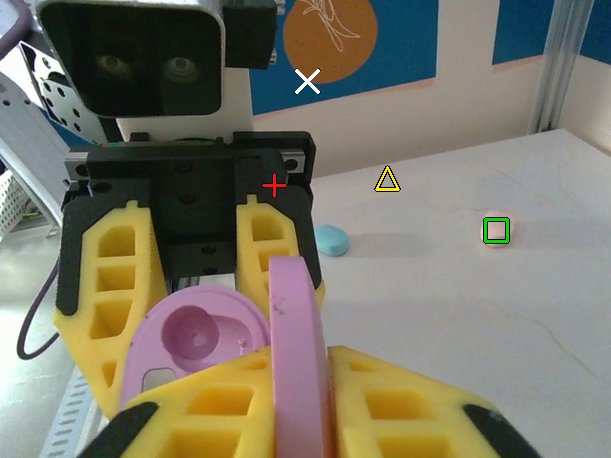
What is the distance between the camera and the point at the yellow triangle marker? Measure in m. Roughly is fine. 0.69
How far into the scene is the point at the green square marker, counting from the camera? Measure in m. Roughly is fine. 0.50
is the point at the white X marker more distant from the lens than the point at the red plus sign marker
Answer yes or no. Yes
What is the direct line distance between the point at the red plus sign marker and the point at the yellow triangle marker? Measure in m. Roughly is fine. 0.58
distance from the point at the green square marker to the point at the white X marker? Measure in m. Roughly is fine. 0.41
